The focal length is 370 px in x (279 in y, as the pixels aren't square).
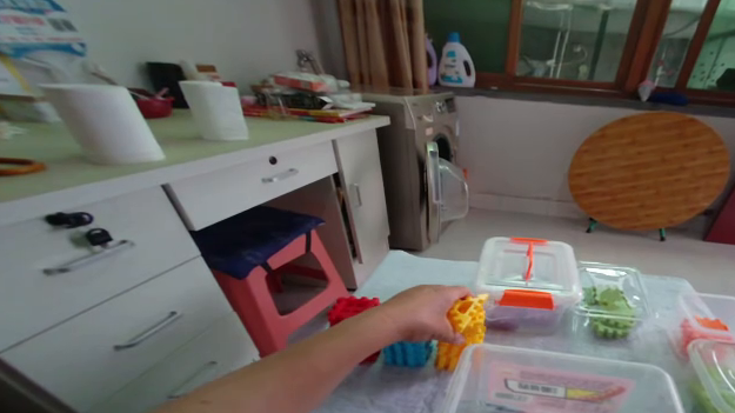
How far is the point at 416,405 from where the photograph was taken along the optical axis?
15.06 inches

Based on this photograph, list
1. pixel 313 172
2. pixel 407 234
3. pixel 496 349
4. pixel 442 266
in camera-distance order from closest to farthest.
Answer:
pixel 496 349
pixel 442 266
pixel 313 172
pixel 407 234

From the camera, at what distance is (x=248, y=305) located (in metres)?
1.04

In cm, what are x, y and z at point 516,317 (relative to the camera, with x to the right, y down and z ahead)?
(20.3, 21.2, 47.8)

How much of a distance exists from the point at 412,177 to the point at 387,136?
0.722 feet

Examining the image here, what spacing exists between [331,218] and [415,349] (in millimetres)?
873

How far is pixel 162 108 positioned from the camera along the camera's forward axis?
4.068 ft

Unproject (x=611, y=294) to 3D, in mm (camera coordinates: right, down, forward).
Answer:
(365, 178, 471)

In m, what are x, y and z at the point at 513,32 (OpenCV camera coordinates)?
(0.700, -1.123, 1.844)

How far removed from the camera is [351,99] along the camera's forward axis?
4.433 ft

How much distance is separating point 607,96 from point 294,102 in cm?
153.1

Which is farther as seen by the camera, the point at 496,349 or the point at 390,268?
the point at 390,268

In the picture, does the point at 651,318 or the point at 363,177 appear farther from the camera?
the point at 363,177

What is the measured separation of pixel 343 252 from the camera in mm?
1376

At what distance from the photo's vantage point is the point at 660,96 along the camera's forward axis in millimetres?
1627

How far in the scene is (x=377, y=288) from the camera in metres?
0.64

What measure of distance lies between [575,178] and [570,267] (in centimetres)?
162.6

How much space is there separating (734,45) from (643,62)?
0.58 meters

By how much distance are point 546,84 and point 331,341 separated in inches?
83.93

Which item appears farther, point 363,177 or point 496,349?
point 363,177

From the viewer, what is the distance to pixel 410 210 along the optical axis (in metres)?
1.70

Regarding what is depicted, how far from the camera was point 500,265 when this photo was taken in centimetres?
50.8

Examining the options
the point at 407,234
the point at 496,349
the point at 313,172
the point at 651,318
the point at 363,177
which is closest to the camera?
the point at 496,349
